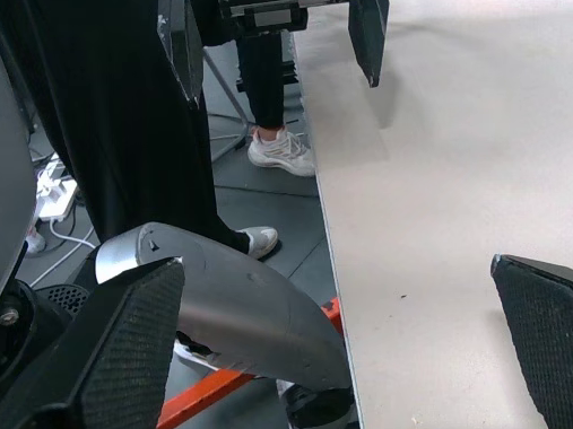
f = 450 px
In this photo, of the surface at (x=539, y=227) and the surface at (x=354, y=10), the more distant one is the surface at (x=354, y=10).
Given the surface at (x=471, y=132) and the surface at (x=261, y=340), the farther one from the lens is the surface at (x=261, y=340).
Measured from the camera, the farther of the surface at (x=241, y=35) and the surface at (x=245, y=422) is the surface at (x=245, y=422).
